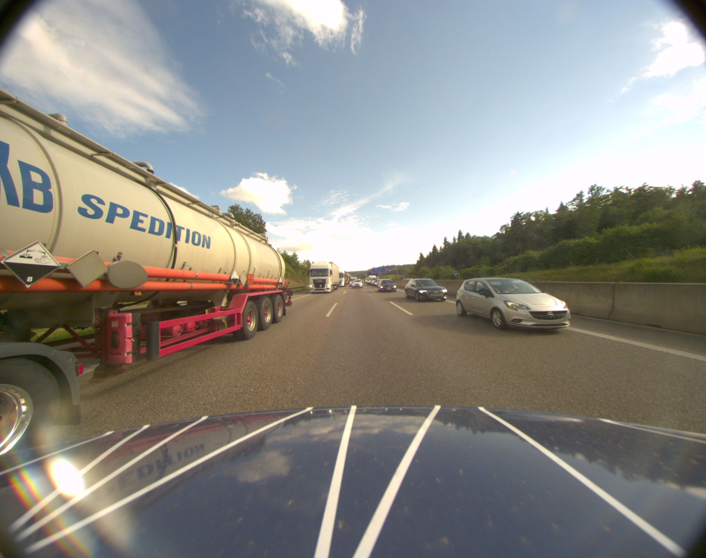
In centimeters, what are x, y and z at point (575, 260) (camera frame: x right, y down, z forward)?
(3672, -356, 4108)

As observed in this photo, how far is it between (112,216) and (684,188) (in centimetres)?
12298

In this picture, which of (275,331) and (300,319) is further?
(300,319)

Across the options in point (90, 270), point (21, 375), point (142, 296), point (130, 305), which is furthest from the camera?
point (130, 305)

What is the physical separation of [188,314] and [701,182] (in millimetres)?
133700

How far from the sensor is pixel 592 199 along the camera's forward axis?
7453cm

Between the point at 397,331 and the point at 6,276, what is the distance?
7.21m

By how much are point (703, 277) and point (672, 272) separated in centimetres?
182

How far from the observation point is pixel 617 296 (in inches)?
302

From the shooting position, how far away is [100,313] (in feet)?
11.1

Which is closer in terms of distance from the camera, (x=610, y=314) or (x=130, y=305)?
(x=130, y=305)

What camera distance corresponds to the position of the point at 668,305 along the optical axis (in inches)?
252

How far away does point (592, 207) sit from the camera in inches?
2944

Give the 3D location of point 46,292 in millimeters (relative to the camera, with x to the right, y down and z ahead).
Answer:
(-2927, 100, 2359)

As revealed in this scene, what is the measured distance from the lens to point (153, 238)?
3807 mm

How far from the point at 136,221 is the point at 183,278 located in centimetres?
131

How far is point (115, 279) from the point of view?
2.94m

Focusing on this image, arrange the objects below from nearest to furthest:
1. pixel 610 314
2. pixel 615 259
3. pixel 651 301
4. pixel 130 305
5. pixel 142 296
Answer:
pixel 142 296, pixel 130 305, pixel 651 301, pixel 610 314, pixel 615 259

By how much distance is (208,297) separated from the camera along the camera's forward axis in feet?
18.5

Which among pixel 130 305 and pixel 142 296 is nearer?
pixel 142 296

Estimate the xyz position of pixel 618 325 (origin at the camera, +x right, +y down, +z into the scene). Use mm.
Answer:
(7959, 1321, 7464)

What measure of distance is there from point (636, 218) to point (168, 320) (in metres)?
82.8

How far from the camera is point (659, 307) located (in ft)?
21.7
